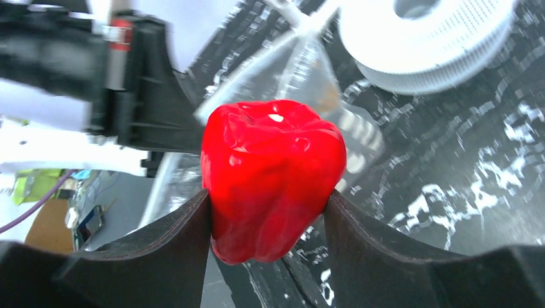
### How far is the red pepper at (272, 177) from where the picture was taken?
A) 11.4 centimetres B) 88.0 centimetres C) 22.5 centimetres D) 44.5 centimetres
A)

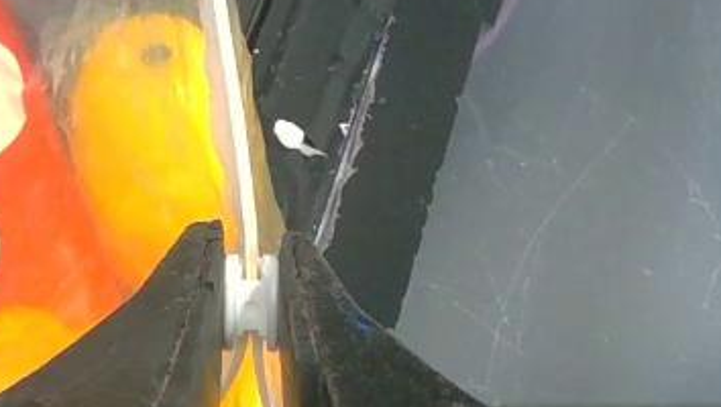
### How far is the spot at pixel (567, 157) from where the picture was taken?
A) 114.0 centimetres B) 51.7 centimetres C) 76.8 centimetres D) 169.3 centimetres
B)

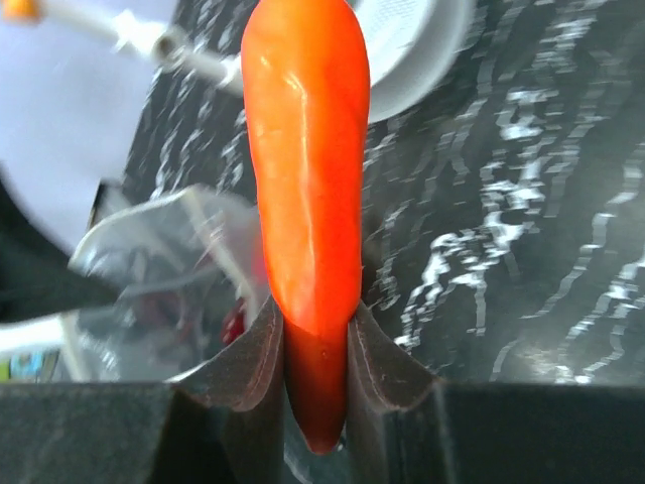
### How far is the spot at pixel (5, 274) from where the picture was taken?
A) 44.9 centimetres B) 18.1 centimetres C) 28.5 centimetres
C)

